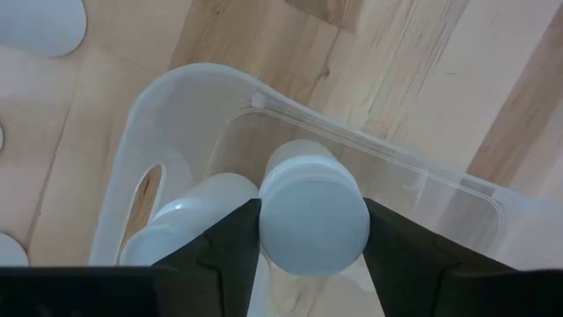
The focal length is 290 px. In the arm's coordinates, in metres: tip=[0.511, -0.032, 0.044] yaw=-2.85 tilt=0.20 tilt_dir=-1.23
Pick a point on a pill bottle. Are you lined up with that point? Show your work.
Pill bottle: pixel (313, 216)
Going straight down, the gripper lands at: (309, 210)
Gap right in the picture: about 0.000 m
Gap up in the picture: about 0.004 m
Picture right, in the arm's axes = (cos(yaw), sin(yaw)) = (cos(-2.85), sin(-2.85)) = (-0.958, -0.287)
Picture up, in the arm's axes = (-sin(yaw), cos(yaw)) = (0.287, -0.958)
Move = gap right * picture right + gap up * picture up = 0.000 * (-0.958, -0.287) + 0.004 * (0.287, -0.958) = (0.001, -0.004) m
New position = tip + move = (0.511, -0.032) + (0.001, -0.004) = (0.512, -0.036) m
Distance to move = sqrt(0.001^2 + (-0.004)^2) = 0.004 m
Lined up (within 0.02 m)? 0.004 < 0.02, so yes
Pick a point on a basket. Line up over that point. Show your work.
Basket: pixel (176, 114)
Going straight down, the gripper lands at: (309, 210)
Gap right in the picture: about -0.068 m
Gap up in the picture: about 0.036 m
Picture right, in the arm's axes = (cos(yaw), sin(yaw)) = (cos(-2.85), sin(-2.85)) = (-0.958, -0.287)
Picture up, in the arm's axes = (-sin(yaw), cos(yaw)) = (0.287, -0.958)
Move = gap right * picture right + gap up * picture up = -0.068 * (-0.958, -0.287) + 0.036 * (0.287, -0.958) = (0.075, -0.015) m
New position = tip + move = (0.511, -0.032) + (0.075, -0.015) = (0.586, -0.047) m
Distance to move = sqrt(0.075^2 + (-0.015)^2) = 0.076 m
Already lined up (within 0.02 m)? 0.076 >= 0.02, so no
